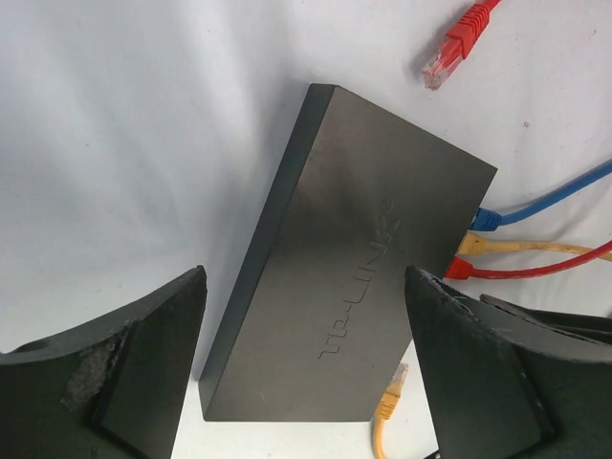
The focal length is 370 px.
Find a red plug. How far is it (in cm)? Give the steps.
Pixel: (460, 38)
Edge pixels: (446, 33), (470, 48)
Size in the image = √((470 − 446)² + (48 − 33)²) = 28 px
Real size ≈ 1.3 cm
Distance = focal length × real size / size in the image = 370 × 1.3 / 28 = 17.2 cm
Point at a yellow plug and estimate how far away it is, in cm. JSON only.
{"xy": [385, 413], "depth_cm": 24.9}
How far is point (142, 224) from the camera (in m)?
0.152
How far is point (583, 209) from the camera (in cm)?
26.3
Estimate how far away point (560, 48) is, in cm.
20.3
